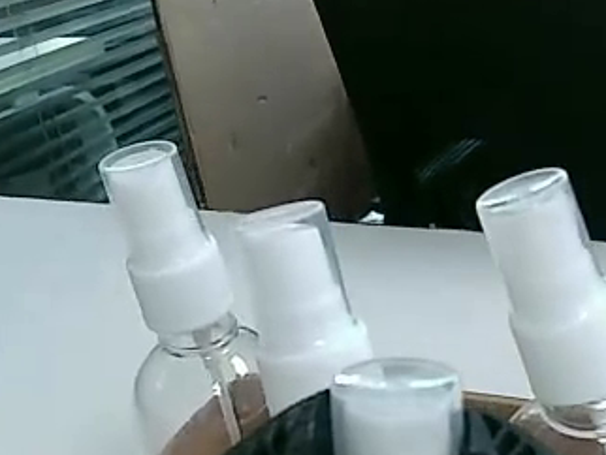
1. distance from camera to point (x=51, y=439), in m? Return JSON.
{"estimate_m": 0.364}
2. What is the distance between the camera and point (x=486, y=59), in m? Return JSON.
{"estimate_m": 0.561}
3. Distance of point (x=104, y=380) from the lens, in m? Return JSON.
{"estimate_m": 0.397}
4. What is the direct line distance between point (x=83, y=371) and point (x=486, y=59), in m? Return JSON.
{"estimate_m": 0.324}
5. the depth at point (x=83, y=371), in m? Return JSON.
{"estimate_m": 0.405}
